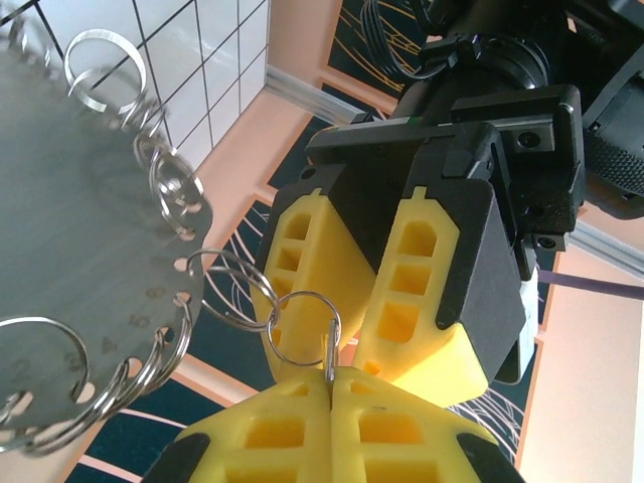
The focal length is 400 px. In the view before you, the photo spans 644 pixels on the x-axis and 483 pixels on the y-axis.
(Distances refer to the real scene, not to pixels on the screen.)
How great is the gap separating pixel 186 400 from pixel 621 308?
0.908 m

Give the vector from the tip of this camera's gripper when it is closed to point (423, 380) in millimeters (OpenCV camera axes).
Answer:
(23, -1, 5)

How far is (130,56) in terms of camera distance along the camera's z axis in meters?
0.431

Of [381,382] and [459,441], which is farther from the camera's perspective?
[381,382]

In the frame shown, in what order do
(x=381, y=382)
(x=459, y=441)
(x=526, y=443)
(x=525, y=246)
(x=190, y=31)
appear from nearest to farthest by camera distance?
(x=459, y=441), (x=381, y=382), (x=525, y=246), (x=190, y=31), (x=526, y=443)

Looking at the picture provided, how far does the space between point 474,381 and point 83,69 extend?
439 mm

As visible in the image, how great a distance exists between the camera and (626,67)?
0.526 ft

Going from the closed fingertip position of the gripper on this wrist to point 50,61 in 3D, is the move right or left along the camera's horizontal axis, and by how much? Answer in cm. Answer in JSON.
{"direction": "left", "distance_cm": 23.9}

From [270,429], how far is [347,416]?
0.015 metres

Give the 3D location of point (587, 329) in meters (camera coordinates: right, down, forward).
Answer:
(0.555, 0.175, 0.823)

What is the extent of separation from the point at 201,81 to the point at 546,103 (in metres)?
0.588

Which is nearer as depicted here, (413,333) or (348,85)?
(413,333)

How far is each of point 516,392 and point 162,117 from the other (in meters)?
0.751

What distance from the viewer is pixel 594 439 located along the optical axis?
28.46 inches

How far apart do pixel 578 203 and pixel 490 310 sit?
4.9 centimetres

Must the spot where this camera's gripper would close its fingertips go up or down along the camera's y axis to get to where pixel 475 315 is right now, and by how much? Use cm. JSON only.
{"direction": "up", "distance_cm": 1.7}

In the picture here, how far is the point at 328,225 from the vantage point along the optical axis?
0.442 feet

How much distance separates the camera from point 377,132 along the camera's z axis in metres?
0.130

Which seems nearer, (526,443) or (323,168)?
(323,168)

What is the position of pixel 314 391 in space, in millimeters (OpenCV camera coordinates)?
(-1, 29, 78)

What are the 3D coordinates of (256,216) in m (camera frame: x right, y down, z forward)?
(-0.126, -0.055, 0.763)

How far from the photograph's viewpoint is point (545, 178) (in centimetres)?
11.7

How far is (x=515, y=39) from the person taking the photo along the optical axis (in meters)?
0.156

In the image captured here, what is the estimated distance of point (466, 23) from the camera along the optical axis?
0.170 meters

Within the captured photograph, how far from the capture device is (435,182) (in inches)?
4.17

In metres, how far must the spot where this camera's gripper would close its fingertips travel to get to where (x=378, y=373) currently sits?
0.014

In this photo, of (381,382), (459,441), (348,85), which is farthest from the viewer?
(348,85)
